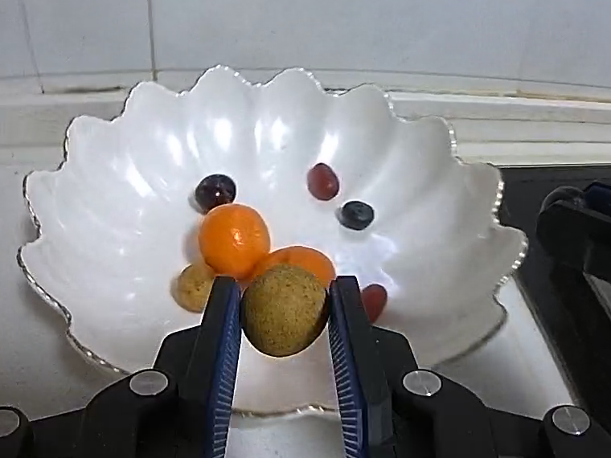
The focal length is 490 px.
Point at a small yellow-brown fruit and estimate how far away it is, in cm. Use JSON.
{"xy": [282, 305], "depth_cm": 11.2}
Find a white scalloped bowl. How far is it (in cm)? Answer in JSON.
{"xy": [117, 218], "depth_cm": 30.4}
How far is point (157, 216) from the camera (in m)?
0.325
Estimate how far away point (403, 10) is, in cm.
38.9
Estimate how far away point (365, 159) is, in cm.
37.4
